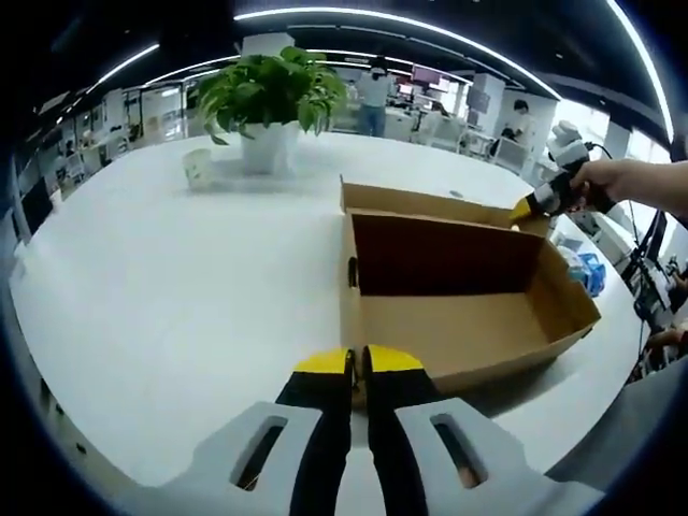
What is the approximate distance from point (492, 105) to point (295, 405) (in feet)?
24.057

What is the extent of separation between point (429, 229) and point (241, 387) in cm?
23.5

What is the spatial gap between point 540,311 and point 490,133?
695.5cm

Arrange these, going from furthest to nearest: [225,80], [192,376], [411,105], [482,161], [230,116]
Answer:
1. [411,105]
2. [482,161]
3. [230,116]
4. [225,80]
5. [192,376]

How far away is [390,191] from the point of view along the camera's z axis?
0.361m

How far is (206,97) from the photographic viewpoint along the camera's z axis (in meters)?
0.288

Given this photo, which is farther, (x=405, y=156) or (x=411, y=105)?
(x=411, y=105)

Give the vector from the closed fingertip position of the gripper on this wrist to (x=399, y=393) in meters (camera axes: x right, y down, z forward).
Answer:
(0.019, 0.000, -0.055)

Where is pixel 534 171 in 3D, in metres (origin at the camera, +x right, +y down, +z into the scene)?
(3.412, -1.510, 3.076)

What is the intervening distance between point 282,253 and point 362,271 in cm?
11.9

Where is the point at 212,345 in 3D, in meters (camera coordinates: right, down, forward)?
(-0.139, 0.092, 0.180)

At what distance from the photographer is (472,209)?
381 millimetres

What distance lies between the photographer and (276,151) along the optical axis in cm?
46.3

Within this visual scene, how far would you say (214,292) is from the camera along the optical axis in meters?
0.228

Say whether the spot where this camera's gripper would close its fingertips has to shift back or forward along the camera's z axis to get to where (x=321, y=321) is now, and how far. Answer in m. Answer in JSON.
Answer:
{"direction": "forward", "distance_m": 0.100}

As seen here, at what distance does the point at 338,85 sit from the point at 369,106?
2.452m

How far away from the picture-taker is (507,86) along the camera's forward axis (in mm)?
4166

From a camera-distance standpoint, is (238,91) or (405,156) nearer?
(238,91)

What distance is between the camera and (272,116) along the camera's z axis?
1.279 ft

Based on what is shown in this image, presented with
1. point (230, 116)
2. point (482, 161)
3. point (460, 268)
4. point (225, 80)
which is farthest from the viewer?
point (482, 161)

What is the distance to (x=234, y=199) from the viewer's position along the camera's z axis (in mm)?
393

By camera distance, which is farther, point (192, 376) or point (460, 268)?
point (460, 268)

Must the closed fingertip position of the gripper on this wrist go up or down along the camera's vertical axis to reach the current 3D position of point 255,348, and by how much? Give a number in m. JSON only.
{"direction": "down", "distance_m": 0.041}

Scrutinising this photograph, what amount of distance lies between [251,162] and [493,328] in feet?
1.886

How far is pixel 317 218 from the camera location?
0.369 m

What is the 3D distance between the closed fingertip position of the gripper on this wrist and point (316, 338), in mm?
96

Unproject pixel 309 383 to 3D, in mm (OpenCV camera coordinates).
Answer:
(-17, 51, 77)
